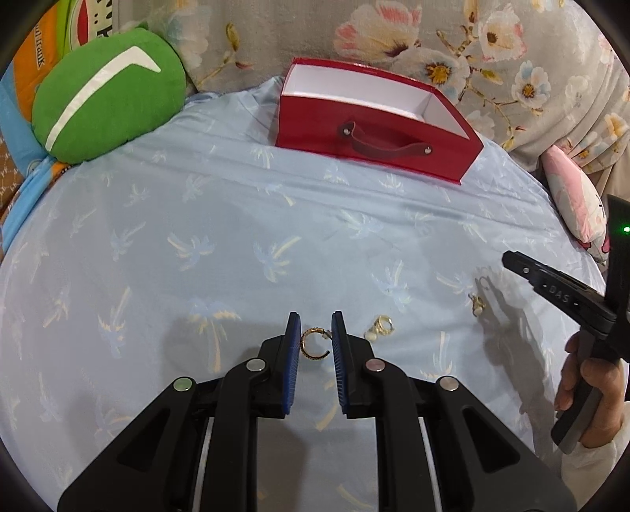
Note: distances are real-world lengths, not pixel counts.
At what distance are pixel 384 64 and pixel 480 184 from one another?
1.120ft

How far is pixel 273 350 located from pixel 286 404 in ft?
0.086

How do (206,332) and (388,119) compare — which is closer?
(206,332)

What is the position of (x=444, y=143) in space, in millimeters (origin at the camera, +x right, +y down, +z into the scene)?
(196, -170, 303)

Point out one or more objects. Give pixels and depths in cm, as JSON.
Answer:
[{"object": "palm-print sheet", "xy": [236, 220], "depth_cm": 22.6}]

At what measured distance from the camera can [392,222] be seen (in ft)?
0.844

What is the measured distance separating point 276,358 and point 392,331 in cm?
12.5

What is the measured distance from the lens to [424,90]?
42.1cm

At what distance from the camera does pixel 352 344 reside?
0.289 feet

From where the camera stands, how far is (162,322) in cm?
15.1

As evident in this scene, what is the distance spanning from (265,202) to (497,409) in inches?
12.05

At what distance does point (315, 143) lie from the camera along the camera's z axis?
0.325 m

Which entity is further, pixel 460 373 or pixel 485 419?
pixel 460 373

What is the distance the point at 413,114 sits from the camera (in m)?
0.475

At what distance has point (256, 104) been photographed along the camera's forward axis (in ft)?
1.285

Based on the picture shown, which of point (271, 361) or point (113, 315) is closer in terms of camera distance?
point (271, 361)

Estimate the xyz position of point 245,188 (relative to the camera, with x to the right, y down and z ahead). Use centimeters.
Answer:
(-7.8, -7.5, 25.6)

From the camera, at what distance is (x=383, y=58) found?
395mm
